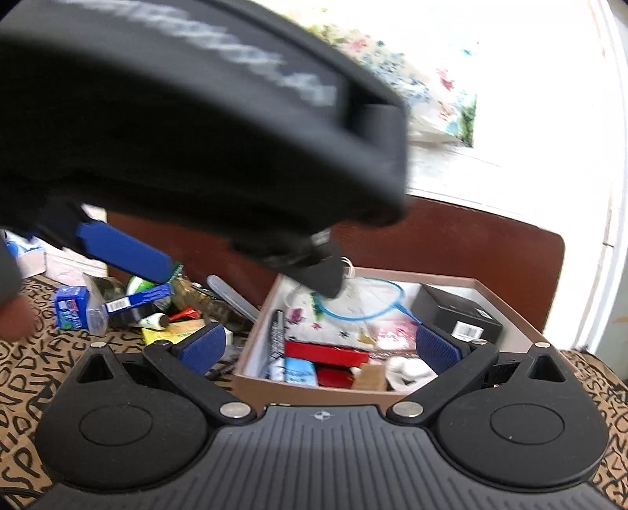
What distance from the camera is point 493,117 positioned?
1.450 feet

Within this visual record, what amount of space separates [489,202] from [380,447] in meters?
0.539

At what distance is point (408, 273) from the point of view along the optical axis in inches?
16.92

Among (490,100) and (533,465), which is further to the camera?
(490,100)

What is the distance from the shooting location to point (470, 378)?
68mm

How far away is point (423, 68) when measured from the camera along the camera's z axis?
389 mm

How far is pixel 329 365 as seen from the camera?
32.8 centimetres

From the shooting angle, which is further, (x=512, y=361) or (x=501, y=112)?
(x=501, y=112)

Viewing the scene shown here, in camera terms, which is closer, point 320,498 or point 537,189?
point 320,498

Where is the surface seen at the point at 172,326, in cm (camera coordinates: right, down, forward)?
(-23.4, 11.0, 40.7)

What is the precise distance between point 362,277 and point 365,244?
5.6 centimetres

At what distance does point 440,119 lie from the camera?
1.360 ft

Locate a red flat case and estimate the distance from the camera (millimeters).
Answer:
(325, 353), 325 millimeters

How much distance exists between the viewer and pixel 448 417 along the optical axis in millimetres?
53

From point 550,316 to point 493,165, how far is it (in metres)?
0.380

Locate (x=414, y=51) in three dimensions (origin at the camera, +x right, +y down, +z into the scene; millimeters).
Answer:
(151, -336, 381)

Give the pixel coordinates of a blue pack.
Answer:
[70, 306]

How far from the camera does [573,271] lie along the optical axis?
1.644 ft

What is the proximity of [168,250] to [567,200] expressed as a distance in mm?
817
